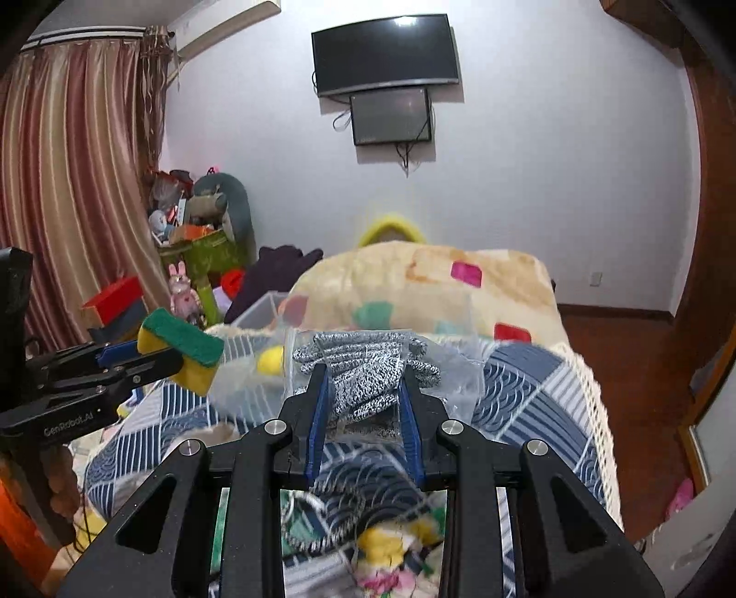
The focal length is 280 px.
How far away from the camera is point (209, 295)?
3.223 ft

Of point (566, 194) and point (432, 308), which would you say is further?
point (566, 194)

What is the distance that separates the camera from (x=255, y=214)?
167.7 centimetres

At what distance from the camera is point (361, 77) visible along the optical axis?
1.072 metres

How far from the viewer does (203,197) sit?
1.522m

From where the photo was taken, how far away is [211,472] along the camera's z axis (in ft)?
0.203

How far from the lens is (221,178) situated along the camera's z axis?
4.961ft

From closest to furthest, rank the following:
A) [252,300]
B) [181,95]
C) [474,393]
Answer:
1. [474,393]
2. [252,300]
3. [181,95]

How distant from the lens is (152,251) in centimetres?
140.4

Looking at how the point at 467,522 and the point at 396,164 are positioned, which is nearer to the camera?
the point at 467,522

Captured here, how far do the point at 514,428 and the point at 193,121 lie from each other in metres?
2.264

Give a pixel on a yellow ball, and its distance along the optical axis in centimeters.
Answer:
[271,361], 28.6 centimeters

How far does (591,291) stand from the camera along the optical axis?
1317mm

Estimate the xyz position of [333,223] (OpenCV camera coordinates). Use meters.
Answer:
(-0.156, -0.473, 1.590)

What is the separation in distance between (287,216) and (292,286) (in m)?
0.999

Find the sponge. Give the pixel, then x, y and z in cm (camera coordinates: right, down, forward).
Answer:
(195, 344), at (-11.4, 2.7, 17.1)

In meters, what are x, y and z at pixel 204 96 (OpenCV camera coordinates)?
(-1.060, -1.421, 1.319)

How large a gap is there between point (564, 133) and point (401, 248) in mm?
1179

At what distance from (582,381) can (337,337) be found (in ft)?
0.856
